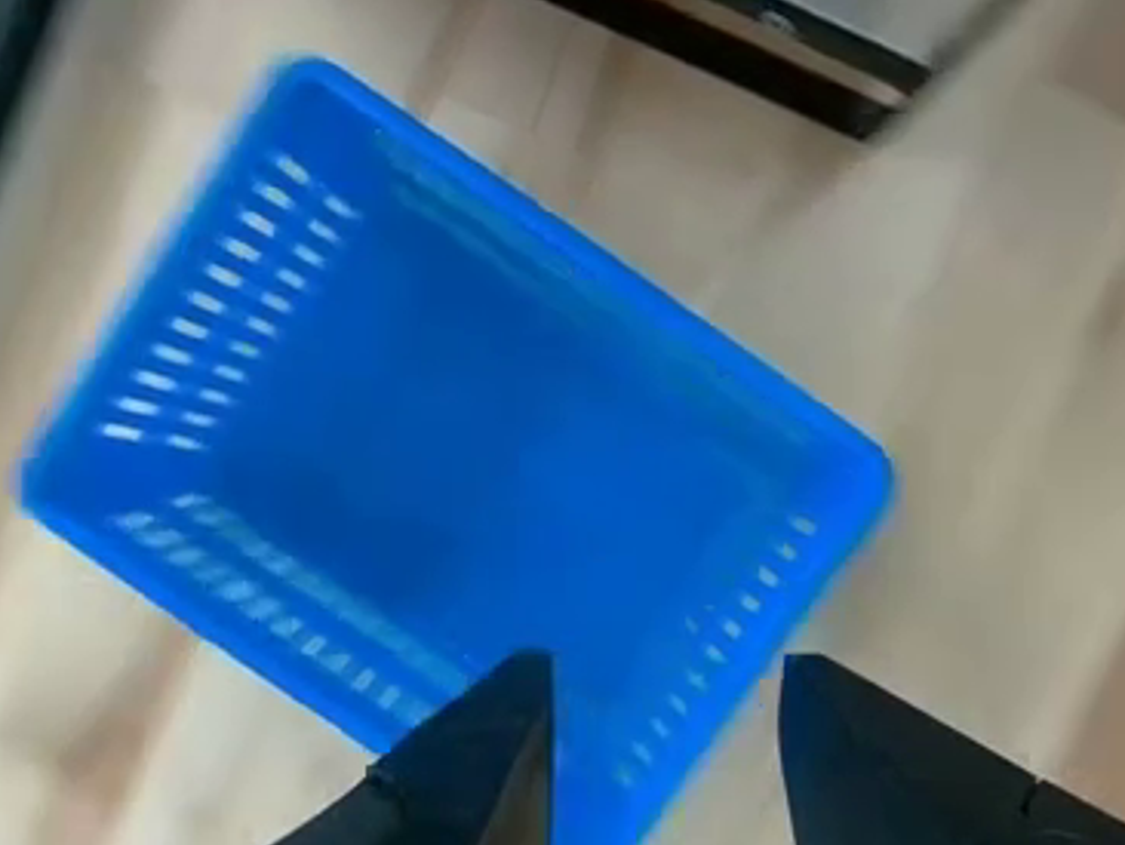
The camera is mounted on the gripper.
I'm about to grab the blue basket. How wide is it? Reply in plain English.
To fit around the blue basket, the fingers should spread 6.0 in.
Where along the depth axis is the blue basket, counting from the camera? Reply in plain English.
The camera sees the blue basket at a depth of 10.4 in.
